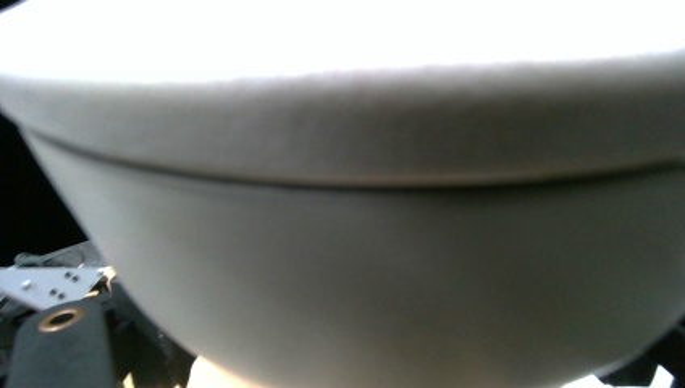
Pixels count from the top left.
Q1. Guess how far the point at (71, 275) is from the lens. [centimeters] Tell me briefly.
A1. Around 34.5 cm.

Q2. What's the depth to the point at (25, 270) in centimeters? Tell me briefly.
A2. 31.2 cm.

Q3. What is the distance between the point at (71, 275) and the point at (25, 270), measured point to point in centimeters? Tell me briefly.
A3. About 3.9 cm, straight-line.

